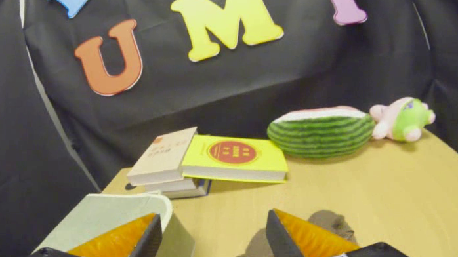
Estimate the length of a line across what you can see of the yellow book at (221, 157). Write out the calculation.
Physical span ≈ 27.5 cm
Edge pixels: (185, 155), (286, 162)
Apparent span = √((286 - 185)² + (162 - 155)²) = 101 px
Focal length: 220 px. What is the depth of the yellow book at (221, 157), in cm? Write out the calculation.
Depth = focal length × physical span / apparent span = 220 × 27.5 / 101 = 59.9 cm
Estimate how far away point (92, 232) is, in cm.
35.9
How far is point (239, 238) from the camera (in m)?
0.39
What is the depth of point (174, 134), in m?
0.81
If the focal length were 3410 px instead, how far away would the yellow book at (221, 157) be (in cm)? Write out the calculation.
Depth = focal length × physical span / apparent span = 3410 × 27.5 / 101 = 928.5 cm
